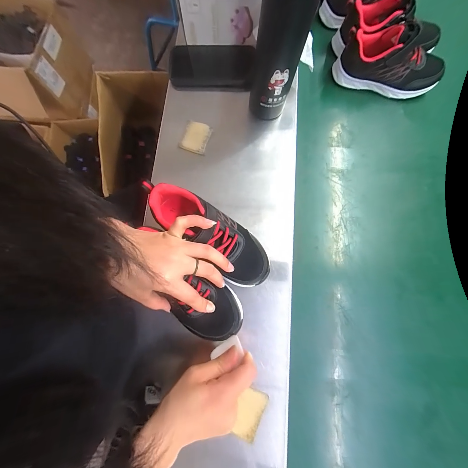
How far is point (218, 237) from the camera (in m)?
0.258
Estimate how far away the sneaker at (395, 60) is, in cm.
39.4
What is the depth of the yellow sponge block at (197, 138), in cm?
37.0
